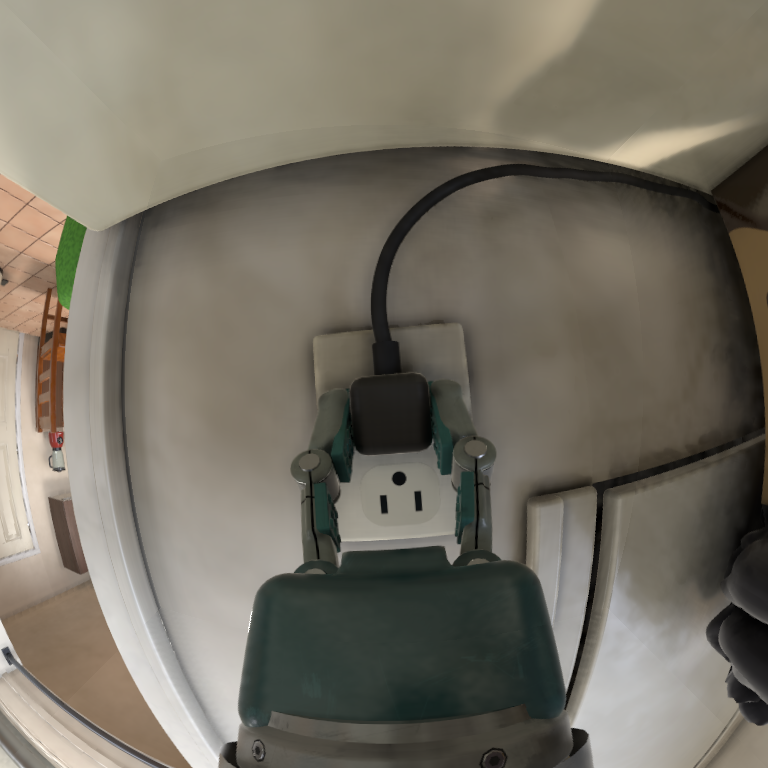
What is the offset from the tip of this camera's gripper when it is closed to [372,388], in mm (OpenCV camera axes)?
(-7, -11, -9)

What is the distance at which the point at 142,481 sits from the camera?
6.12 inches

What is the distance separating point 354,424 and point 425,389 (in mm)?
27

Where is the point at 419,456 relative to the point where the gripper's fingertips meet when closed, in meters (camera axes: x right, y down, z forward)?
(0.013, 0.019, 0.022)

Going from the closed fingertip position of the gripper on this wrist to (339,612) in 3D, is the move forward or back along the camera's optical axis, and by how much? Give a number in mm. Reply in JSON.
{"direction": "back", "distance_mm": 72}

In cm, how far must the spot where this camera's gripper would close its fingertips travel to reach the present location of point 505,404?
6.2

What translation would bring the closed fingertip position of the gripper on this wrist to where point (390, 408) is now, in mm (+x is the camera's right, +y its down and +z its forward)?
(-1, -4, -10)

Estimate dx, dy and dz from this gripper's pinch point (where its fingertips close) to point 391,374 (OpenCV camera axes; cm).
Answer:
(0.0, -1.6, -0.5)

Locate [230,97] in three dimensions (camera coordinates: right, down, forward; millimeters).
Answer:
(-57, -106, 80)

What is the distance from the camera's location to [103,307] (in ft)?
0.480

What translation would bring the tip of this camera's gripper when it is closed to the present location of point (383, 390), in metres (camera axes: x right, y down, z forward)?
(-0.003, -0.010, -0.009)

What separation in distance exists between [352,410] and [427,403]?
0.026 metres

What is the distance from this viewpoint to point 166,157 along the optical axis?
3.94 inches

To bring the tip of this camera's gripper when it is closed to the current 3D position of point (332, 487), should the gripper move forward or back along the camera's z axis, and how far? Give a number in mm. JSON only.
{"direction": "back", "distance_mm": 23}

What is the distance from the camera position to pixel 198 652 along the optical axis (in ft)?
0.474

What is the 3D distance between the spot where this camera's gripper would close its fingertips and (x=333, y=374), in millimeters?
41

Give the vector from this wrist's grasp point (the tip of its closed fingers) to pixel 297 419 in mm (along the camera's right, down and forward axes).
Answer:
(-44, 4, 34)

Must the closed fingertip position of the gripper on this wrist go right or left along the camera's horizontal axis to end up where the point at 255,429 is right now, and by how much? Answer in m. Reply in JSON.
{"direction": "left", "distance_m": 0.066}

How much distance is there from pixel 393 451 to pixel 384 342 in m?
0.038

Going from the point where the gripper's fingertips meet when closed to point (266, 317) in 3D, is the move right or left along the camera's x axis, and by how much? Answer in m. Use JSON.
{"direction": "left", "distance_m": 0.062}
